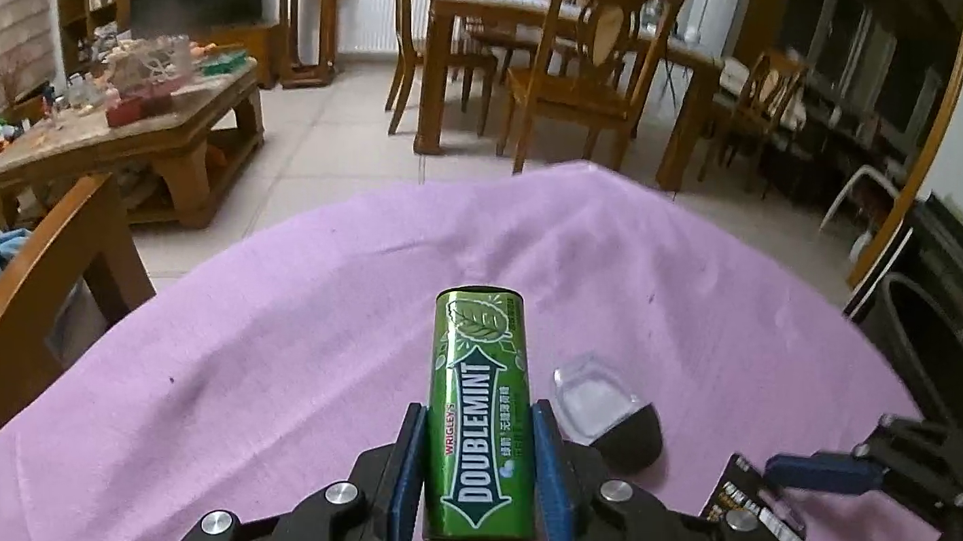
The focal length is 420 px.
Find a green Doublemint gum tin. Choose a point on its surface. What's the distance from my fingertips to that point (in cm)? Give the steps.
Where the fingertips would meet: pixel (479, 424), depth ~ 13.1 cm
Green Doublemint gum tin: pixel (480, 416), depth ~ 11.2 cm
Forward = object depth - fingertip depth = 11.2 - 13.1 = -1.9 cm
Right of the fingertips ~ 0.0 cm
Down from the fingertips ~ -0.7 cm
Distance = sqrt(forward**2 + right**2 + down**2) = sqrt((-1.9)**2 + 0.0**2 + (-0.7)**2) = 2.0 cm
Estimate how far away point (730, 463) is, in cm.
15.9
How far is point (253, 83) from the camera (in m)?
1.562
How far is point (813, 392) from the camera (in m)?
0.196
